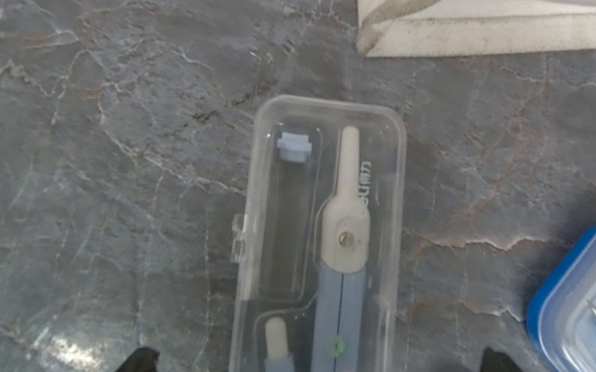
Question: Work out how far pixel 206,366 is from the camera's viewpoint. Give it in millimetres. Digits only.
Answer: 128

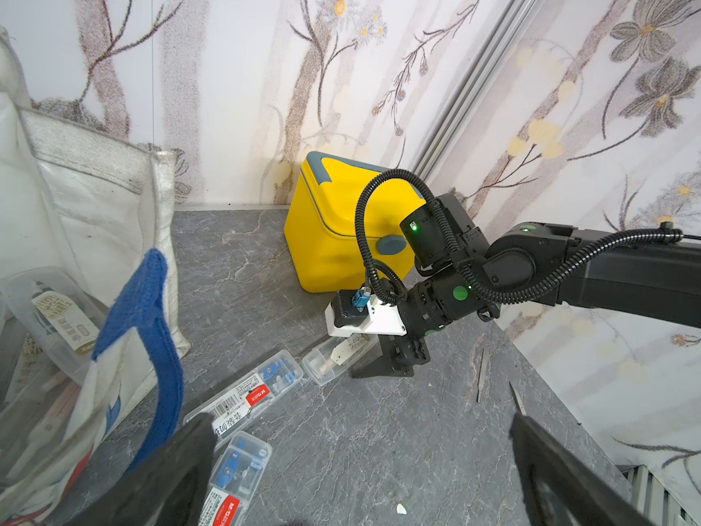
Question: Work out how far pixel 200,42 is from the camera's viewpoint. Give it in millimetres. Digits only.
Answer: 369

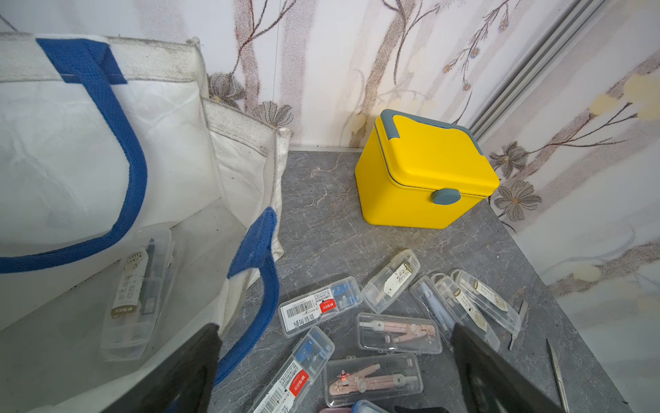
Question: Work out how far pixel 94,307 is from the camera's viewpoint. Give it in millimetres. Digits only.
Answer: 259

